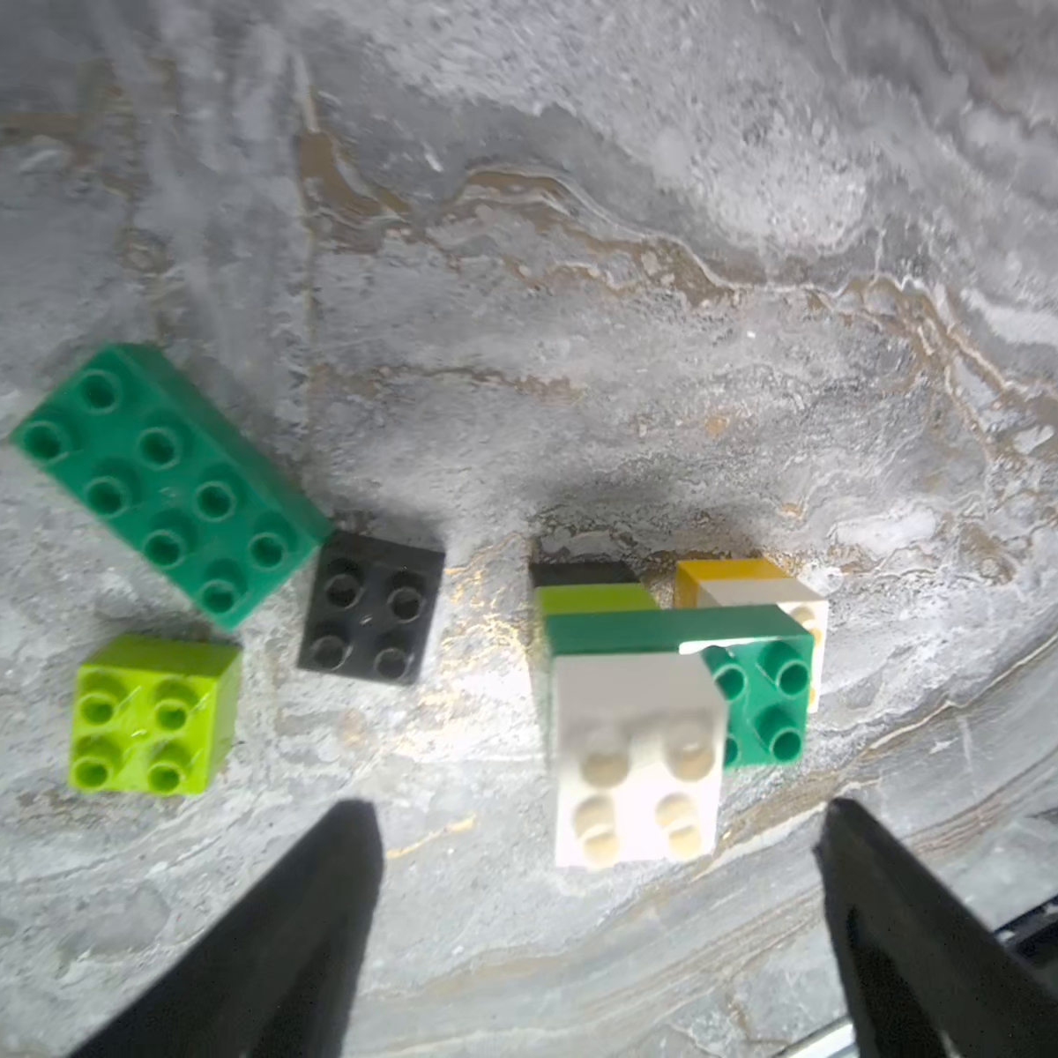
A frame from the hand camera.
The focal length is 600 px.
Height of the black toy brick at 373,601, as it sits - 2.2 cm
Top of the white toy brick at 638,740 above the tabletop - 8.2 cm
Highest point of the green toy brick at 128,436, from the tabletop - 2.3 cm
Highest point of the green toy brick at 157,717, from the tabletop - 2.3 cm
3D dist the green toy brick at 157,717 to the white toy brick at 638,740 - 12.6 cm
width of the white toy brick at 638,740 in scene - 3.2 cm
